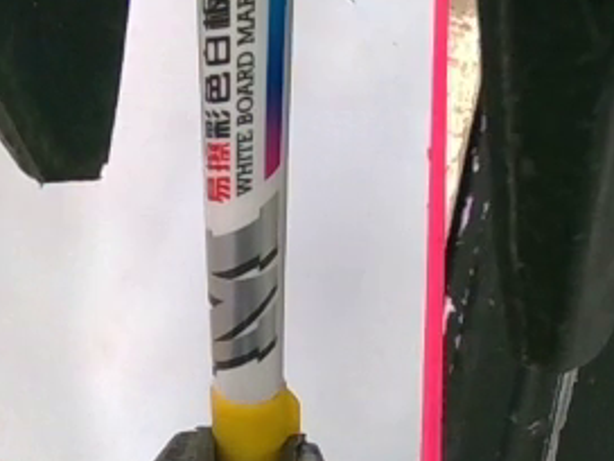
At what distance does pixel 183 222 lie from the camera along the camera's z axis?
0.277 metres

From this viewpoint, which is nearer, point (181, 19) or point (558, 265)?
point (558, 265)

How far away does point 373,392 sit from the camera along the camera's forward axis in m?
0.261

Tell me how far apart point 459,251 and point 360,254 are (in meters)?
0.153

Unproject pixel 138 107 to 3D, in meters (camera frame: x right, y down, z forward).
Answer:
(-0.051, -0.037, 0.297)

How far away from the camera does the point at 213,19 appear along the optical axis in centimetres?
10.4

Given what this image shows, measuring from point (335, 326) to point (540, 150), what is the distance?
201mm

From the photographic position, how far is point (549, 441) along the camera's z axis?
0.430 metres

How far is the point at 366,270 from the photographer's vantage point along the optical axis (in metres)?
0.285

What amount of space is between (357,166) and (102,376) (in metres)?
0.111

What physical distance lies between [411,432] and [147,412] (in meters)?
0.071

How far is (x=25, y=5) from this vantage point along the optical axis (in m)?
0.115

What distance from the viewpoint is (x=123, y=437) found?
0.768ft

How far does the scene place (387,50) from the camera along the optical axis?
1.133ft

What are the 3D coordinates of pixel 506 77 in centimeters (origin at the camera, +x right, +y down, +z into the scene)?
(1.4, -1.0, 6.8)

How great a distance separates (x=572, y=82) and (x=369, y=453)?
195 millimetres

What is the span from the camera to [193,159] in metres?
0.291

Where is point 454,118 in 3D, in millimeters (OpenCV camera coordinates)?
(65, -48, 432)

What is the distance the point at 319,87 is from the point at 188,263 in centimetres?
8.8
